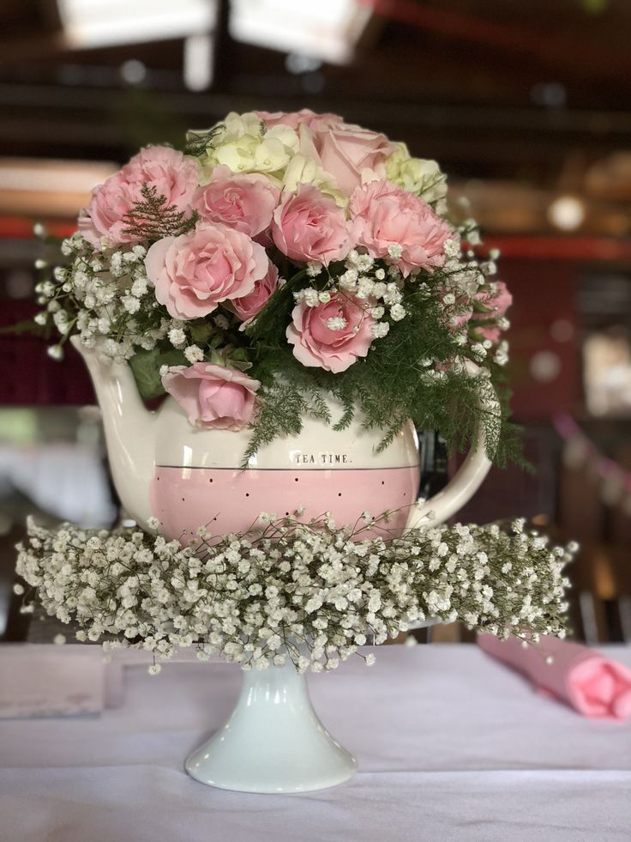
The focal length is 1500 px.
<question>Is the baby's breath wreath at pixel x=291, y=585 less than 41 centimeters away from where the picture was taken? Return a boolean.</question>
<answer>False</answer>
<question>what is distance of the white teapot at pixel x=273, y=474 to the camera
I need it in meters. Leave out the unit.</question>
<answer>0.861</answer>
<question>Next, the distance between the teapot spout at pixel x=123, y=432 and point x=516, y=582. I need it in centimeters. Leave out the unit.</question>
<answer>25.1</answer>
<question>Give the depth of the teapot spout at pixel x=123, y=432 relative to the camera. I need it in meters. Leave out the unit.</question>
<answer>0.911</answer>
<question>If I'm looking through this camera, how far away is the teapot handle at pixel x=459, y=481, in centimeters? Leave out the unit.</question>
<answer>93.2</answer>
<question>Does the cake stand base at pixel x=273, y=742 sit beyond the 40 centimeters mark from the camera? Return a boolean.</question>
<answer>True</answer>
